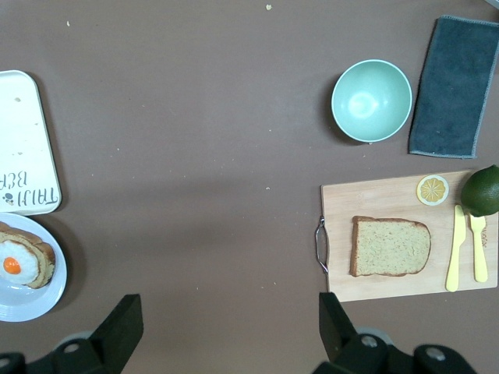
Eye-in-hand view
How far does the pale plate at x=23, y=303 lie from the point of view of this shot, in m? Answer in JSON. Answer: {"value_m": 0.592}
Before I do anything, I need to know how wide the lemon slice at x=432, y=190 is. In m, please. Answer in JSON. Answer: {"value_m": 0.060}
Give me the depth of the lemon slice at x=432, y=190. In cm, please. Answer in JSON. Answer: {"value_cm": 56.2}
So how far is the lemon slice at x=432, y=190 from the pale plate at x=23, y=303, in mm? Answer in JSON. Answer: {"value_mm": 822}
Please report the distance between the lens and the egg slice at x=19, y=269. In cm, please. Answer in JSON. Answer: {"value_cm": 55.6}
